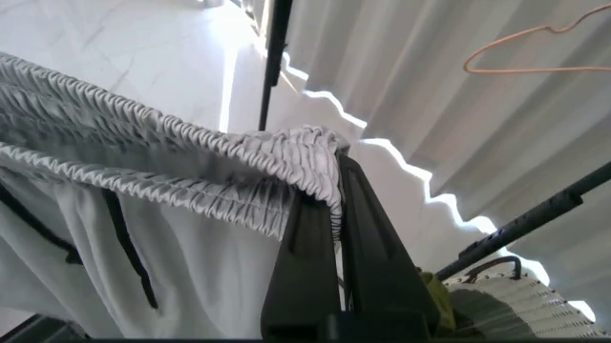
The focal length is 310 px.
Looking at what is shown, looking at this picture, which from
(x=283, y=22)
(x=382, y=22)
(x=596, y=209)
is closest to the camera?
(x=283, y=22)

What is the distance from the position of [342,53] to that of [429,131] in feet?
1.81

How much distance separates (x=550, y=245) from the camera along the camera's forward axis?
45.95 inches

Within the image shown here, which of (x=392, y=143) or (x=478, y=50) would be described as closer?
(x=478, y=50)

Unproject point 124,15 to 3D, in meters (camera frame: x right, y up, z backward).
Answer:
(-0.998, 0.873, -1.715)

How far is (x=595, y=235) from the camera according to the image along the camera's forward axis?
3.418 feet

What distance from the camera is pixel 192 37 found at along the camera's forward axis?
1.73 metres

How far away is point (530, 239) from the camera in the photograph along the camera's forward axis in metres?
1.20

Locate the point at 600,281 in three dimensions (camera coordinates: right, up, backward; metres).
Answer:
(1.065, -0.395, -1.082)

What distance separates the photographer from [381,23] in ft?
4.12

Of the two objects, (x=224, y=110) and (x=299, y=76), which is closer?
(x=224, y=110)

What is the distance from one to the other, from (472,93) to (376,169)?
50.2cm

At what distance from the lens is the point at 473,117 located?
117.2cm

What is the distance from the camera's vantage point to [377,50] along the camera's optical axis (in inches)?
52.25

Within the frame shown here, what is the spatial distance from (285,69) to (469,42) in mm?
955

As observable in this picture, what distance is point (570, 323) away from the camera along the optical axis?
73.2 cm

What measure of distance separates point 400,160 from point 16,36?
1.90m

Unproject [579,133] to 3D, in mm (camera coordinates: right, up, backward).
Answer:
(843, 113, -925)

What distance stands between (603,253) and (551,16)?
81.7 centimetres

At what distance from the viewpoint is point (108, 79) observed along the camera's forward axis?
1.41 m

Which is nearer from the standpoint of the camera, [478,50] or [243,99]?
[478,50]

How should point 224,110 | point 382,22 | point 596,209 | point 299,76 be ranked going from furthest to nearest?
point 299,76 → point 224,110 → point 382,22 → point 596,209

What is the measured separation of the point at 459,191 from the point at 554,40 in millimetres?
646
